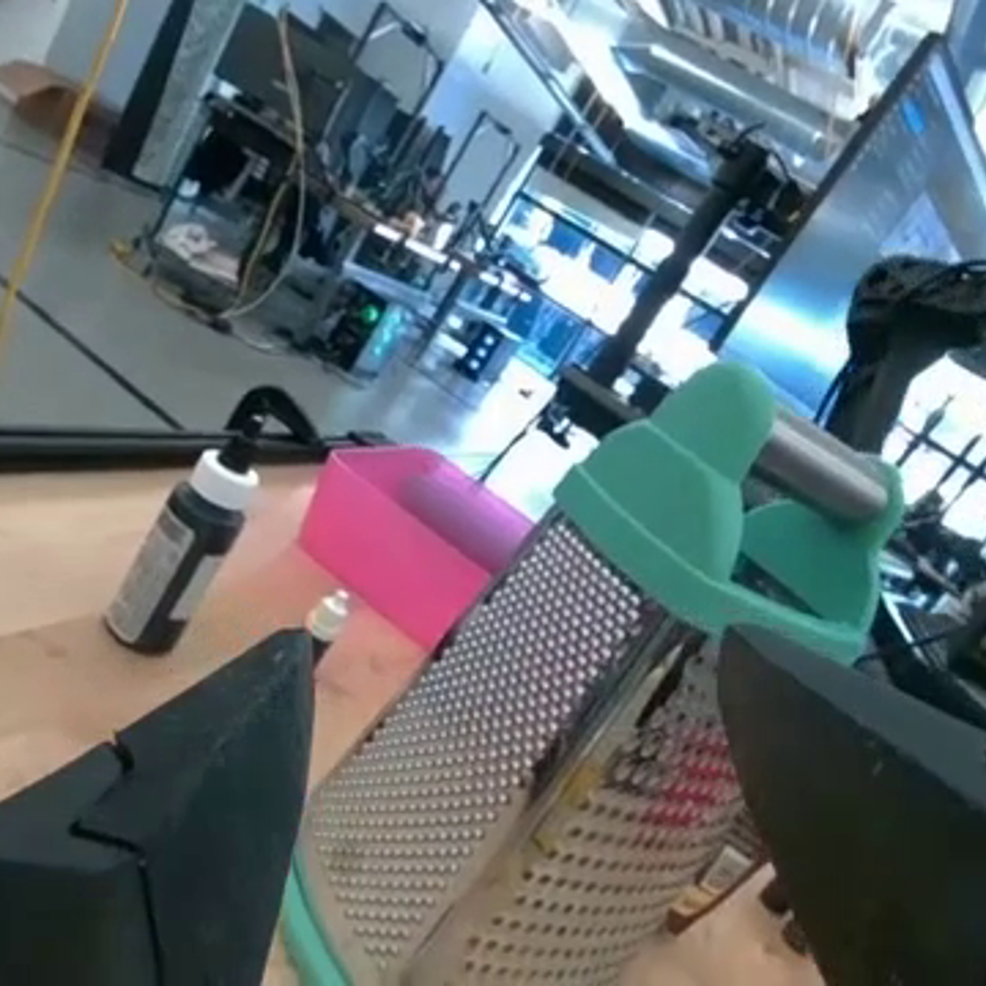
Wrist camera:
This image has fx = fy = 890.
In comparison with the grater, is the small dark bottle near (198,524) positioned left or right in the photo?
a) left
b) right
a
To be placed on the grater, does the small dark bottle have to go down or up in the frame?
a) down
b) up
a
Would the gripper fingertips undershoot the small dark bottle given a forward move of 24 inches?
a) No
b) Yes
a
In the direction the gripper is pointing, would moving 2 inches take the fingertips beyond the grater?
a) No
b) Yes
a
